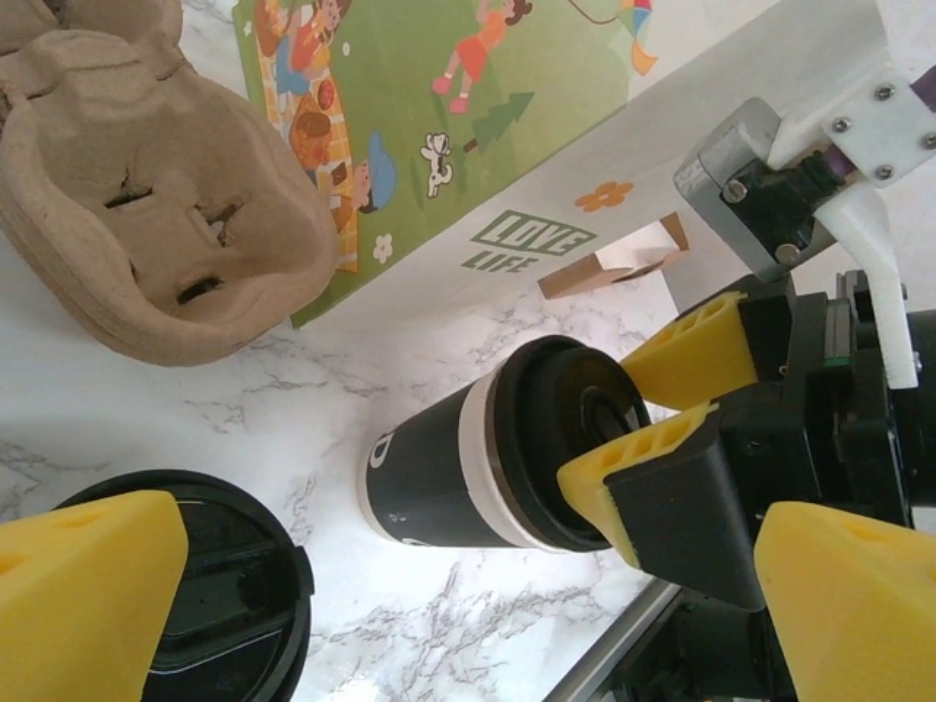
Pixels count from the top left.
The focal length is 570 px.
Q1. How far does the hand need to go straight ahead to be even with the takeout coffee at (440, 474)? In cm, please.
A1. Around 11.6 centimetres forward.

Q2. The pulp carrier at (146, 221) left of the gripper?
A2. yes

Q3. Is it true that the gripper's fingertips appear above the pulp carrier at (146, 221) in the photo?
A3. No.

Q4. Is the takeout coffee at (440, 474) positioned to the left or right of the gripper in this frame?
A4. From what I can see, left.

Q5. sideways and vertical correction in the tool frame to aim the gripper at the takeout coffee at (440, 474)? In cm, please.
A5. You'd move 1.4 centimetres left and 9.3 centimetres down.

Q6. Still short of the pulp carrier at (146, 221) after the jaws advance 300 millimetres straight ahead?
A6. no

